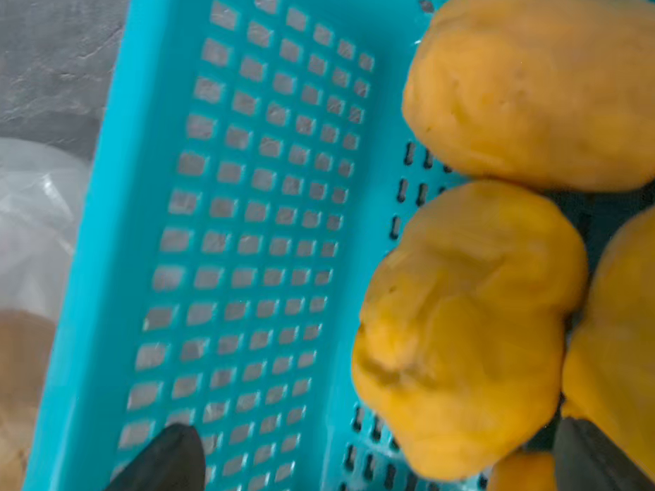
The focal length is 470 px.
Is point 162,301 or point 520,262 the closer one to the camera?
point 520,262

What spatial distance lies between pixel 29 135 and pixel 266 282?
24.2cm

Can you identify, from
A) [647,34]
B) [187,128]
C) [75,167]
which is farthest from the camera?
[75,167]

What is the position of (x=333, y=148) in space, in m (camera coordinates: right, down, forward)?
(0.003, -0.036, 0.184)

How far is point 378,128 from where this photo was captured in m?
0.198

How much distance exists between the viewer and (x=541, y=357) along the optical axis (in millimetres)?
128

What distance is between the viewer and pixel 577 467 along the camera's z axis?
0.090 metres

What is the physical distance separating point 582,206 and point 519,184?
1.61 inches

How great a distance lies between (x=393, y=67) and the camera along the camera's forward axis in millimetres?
193

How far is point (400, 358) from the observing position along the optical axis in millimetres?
142

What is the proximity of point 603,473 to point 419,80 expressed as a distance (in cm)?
10.5

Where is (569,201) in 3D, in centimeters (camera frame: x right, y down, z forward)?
(8.7, -1.5, 16.1)

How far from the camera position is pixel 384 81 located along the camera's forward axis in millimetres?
194

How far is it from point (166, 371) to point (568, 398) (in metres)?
0.115

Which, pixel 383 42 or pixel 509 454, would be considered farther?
pixel 383 42

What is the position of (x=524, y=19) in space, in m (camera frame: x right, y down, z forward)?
(0.054, -0.058, 0.118)

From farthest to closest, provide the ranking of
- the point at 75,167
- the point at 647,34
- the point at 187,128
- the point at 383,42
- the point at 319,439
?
the point at 75,167 → the point at 319,439 → the point at 383,42 → the point at 187,128 → the point at 647,34

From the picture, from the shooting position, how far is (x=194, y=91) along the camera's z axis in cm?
13.8

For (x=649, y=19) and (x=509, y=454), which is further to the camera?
(x=509, y=454)

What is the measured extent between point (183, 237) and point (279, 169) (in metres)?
0.039

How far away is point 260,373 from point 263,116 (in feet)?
0.286

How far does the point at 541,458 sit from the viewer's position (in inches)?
5.78

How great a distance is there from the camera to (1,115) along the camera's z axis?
0.342 metres
